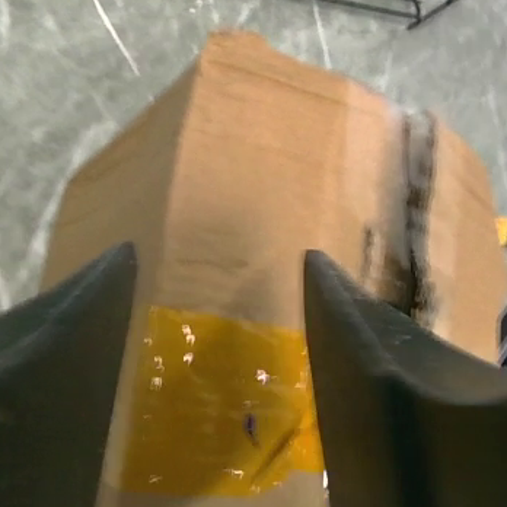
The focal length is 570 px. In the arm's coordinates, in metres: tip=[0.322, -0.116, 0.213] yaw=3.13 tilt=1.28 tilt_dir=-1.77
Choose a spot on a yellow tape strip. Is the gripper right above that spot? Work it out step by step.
Yellow tape strip: at (223, 411)
Where the gripper would land: (181, 274)
Offset right in the image ≈ 0.014 m
Offset up in the image ≈ -0.038 m
Image right, in the arm's axes = (cos(yaw), sin(yaw)) = (cos(3.13), sin(3.13)) = (-1.000, 0.012)
Image up, in the arm's axes = (-sin(yaw), cos(yaw)) = (-0.012, -1.000)
Move = offset right × image right + offset up × image up = 0.014 × (-1.000, 0.012) + (-0.038) × (-0.012, -1.000) = (-0.014, 0.038) m
Target = tip + move = (0.322, -0.116) + (-0.014, 0.038) = (0.308, -0.078) m
Distance to move = √((-0.014)² + 0.038²) = 0.040 m
Lined up (within 0.02 m)? 0.040 ≥ 0.02, so no
